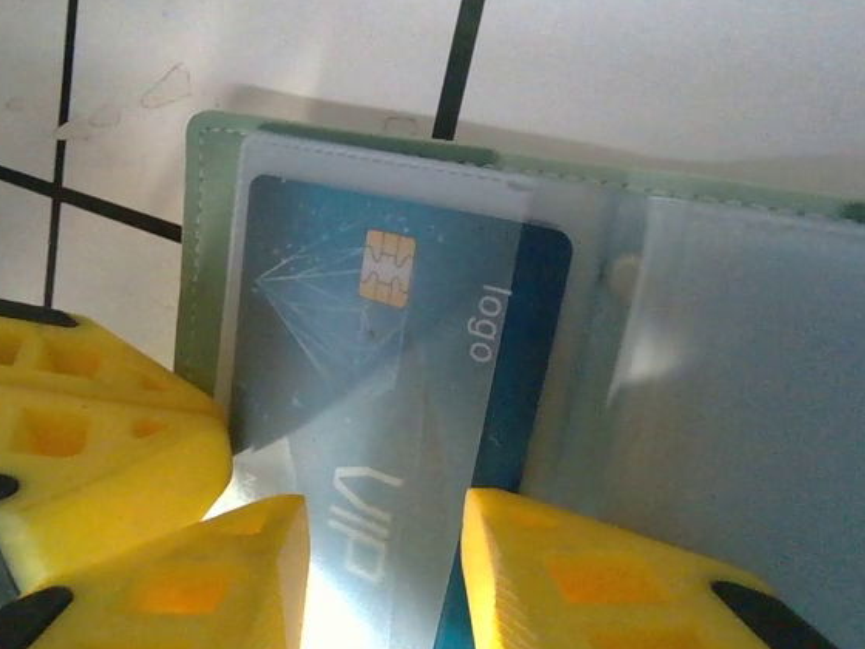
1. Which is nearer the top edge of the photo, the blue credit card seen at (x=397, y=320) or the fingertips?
the blue credit card seen at (x=397, y=320)
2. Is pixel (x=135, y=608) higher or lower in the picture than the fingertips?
lower
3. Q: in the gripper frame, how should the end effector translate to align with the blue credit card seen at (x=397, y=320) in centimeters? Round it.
right: 0, then up: 3
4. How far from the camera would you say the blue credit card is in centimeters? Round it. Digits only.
10
